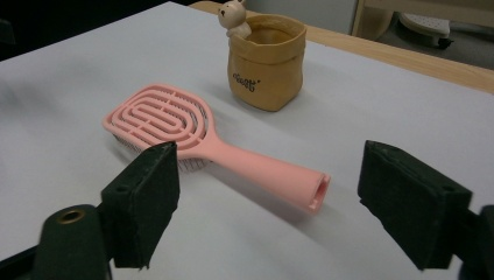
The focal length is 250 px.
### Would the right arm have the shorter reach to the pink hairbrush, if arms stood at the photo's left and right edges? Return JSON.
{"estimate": "no"}

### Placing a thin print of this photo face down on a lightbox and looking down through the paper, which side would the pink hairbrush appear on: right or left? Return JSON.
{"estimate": "right"}

